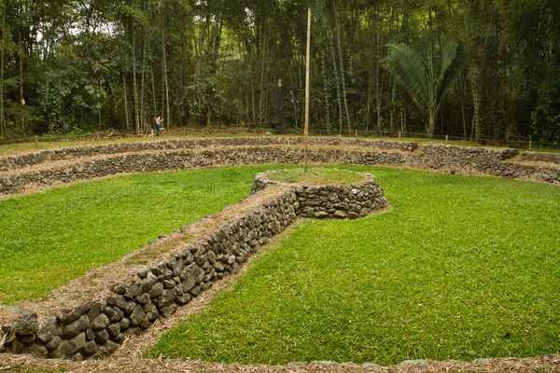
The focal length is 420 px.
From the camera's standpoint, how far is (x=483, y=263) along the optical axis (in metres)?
6.30

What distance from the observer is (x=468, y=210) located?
30.9 feet

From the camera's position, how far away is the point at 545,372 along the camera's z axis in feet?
10.2

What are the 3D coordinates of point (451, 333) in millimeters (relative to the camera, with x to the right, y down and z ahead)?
(1835, 1575, 4469)

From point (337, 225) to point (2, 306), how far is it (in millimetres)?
5956

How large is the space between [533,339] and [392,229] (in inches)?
152

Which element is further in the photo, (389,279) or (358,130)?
(358,130)

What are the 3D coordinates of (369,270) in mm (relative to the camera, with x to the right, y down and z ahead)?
(1293, 1225, 6051)

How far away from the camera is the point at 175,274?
5.12 meters

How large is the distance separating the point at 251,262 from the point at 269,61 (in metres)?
17.4

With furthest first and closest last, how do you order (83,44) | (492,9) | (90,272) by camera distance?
(83,44), (492,9), (90,272)

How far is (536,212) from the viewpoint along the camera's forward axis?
9.13 meters

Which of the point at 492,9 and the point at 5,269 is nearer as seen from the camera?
the point at 5,269

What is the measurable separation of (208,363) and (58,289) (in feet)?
6.86

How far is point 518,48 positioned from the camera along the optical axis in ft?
52.5

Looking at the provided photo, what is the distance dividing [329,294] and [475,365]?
2.26m

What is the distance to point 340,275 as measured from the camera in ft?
19.4

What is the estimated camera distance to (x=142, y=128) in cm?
2030

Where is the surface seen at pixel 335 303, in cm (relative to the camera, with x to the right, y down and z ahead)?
(68, 144, 513)

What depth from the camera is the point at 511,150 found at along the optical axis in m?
14.4

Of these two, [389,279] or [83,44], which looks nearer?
[389,279]

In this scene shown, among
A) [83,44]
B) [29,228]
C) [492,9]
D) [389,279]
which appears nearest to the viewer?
[389,279]

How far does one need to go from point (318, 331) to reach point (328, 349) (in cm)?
33
